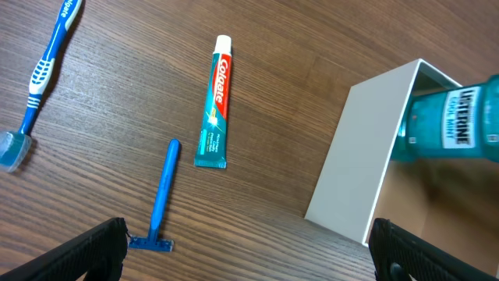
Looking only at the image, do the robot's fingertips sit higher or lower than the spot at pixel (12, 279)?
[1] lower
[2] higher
[2] higher
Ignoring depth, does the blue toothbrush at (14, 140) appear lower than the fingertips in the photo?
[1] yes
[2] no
[2] no
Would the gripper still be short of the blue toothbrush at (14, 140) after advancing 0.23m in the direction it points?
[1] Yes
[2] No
[2] No
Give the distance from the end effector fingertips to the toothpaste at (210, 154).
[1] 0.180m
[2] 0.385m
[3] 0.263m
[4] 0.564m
[1] 0.180m
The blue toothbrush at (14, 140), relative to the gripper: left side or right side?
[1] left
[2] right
[1] left
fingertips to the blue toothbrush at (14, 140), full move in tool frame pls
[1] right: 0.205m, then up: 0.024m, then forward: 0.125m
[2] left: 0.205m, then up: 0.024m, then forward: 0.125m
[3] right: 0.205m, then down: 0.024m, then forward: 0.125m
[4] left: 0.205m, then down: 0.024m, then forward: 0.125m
[4] left: 0.205m, then down: 0.024m, then forward: 0.125m
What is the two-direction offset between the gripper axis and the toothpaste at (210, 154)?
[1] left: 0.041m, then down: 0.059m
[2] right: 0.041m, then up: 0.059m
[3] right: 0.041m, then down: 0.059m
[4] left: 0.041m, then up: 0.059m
[1] left: 0.041m, then down: 0.059m
